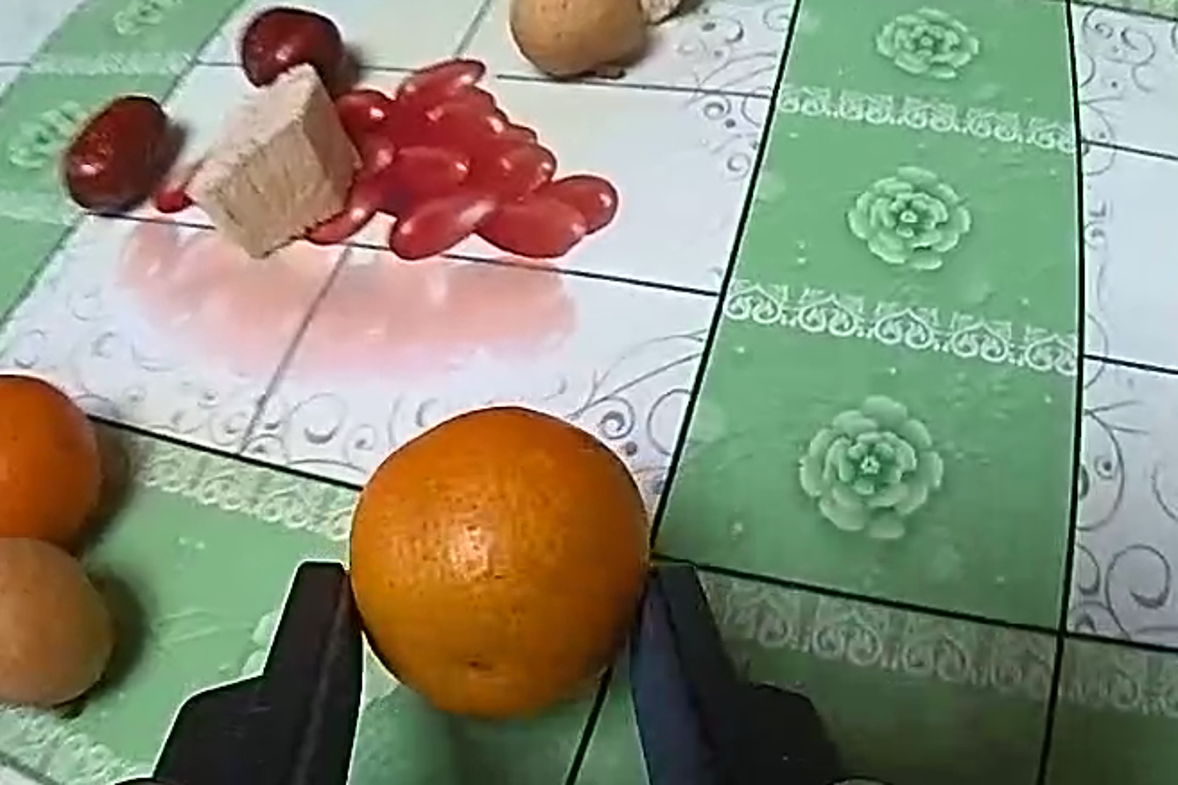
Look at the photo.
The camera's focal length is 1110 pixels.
(1) If the brown fruit @ <13, 619> were picked up and set down at the orange @ <501, 531>, which way would it have moved across the image: left or right?
Solution: Right.
(2) Is the orange @ <501, 531> narrower than a width of 2 centimetres? Reply YES or NO.
Solution: NO.
